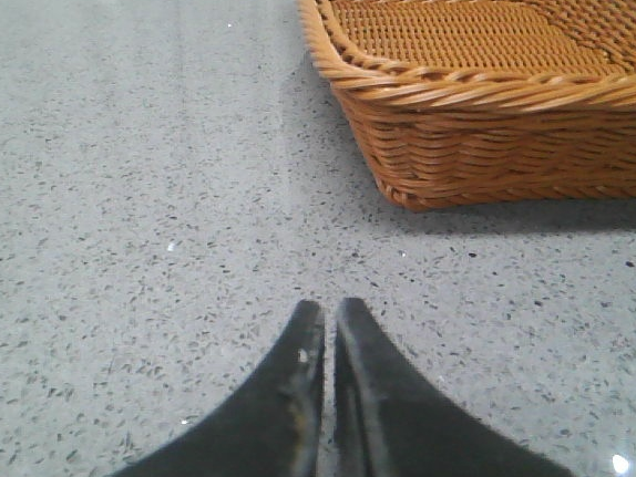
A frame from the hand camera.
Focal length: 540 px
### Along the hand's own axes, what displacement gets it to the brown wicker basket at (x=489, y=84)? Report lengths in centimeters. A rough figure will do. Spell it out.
Right five centimetres / up five centimetres / forward eight centimetres

